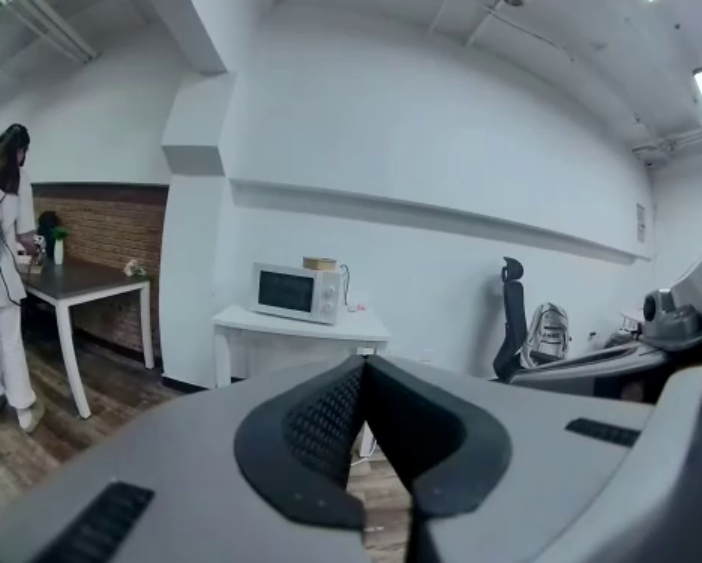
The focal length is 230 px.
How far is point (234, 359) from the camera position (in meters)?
1.574

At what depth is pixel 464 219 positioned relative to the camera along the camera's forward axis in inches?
61.55

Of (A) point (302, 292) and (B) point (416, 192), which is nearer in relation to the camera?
(A) point (302, 292)

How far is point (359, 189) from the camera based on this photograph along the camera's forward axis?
1339 mm

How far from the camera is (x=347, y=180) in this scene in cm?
132.3

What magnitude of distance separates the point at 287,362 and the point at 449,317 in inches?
49.44

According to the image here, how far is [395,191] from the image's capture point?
4.466 feet

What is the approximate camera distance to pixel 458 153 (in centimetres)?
136.0

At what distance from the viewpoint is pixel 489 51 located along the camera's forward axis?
1.231 meters

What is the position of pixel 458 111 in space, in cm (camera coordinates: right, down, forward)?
(81.3, -126.2, 131.0)

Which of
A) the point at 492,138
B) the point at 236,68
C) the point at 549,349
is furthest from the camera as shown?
the point at 492,138

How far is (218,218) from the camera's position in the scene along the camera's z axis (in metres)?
1.255

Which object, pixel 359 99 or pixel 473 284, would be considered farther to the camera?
pixel 473 284

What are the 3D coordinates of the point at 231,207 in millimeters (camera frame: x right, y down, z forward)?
(-809, -475, 1376)

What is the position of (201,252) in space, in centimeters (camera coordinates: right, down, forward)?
(-93.6, -15.5, 127.5)

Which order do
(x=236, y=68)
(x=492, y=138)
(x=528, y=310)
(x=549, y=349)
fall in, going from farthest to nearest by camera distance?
(x=528, y=310) → (x=492, y=138) → (x=549, y=349) → (x=236, y=68)

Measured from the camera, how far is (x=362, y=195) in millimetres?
1382

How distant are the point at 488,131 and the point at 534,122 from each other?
651mm

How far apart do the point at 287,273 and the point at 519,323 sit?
160.6 cm

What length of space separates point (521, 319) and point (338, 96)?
6.781 feet

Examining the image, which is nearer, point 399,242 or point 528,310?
point 399,242

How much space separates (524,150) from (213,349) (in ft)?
9.223

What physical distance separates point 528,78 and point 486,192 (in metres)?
1.509
